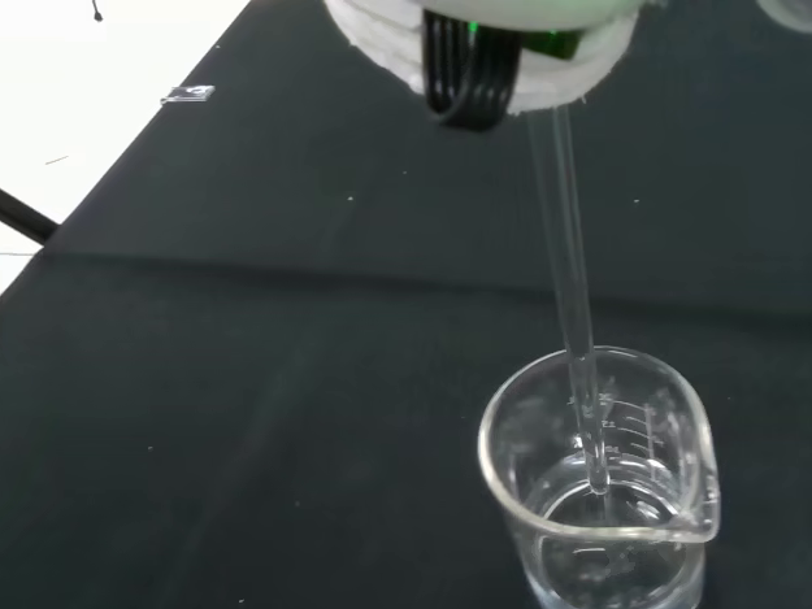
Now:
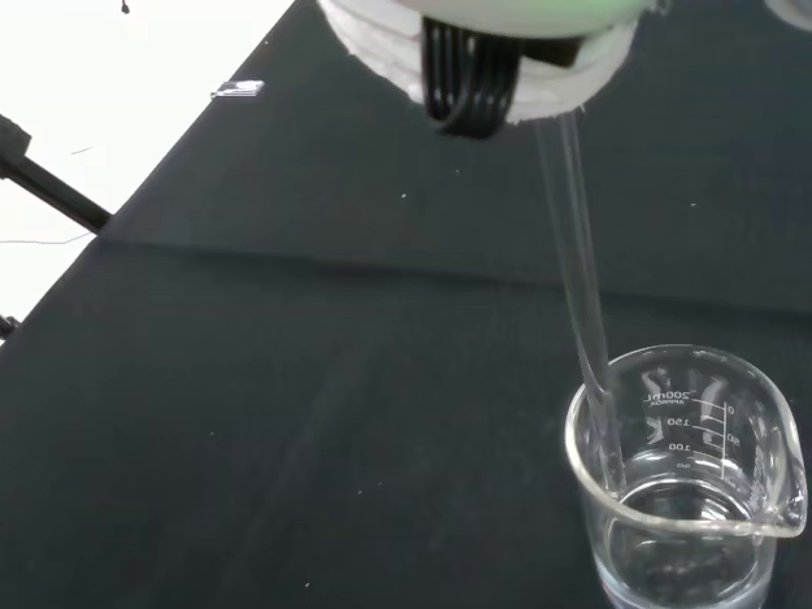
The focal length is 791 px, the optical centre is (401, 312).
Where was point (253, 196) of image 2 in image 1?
[200, 203]
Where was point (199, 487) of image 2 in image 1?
[135, 504]
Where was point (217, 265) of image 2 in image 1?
[162, 274]
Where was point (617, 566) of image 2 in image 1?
[545, 574]
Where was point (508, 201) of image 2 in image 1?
[454, 202]
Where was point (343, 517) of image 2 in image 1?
[279, 530]
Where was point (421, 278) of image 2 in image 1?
[365, 282]
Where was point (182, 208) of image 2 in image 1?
[128, 217]
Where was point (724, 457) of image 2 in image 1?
[651, 458]
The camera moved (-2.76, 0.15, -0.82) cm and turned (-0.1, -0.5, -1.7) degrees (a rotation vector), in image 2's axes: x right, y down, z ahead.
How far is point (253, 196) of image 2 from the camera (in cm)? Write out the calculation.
Same point in image 1: (200, 203)
Lens distortion: small
Corrected for the turn = (200, 203) rotated by (0.1, 0.5, 1.7) degrees = (211, 196)
Shift in x = 211 - 253 = -42 px
Pixels from centre = 211 - 401 = -190 px
Depth = (focal length * move right - pixels from centre * move ahead) / shift = (791 * (-2.76) - (-190) * (-0.82)) / (-42) = (-2183.16 - 155.8) / (-42) = -2338.96 / (-42) = 55.7 cm
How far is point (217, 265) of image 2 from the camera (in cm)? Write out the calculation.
Same point in image 1: (162, 274)
Lens distortion: small
Corrected for the turn = (162, 274) rotated by (0.1, 0.5, 1.7) degrees = (171, 266)
Shift in x = 171 - 217 = -46 px
Pixels from centre = 171 - 401 = -230 px
Depth = (focal length * move right - pixels from centre * move ahead) / shift = (791 * (-2.76) - (-230) * (-0.82)) / (-46) = (-2183.16 - 188.6) / (-46) = -2371.76 / (-46) = 51.6 cm
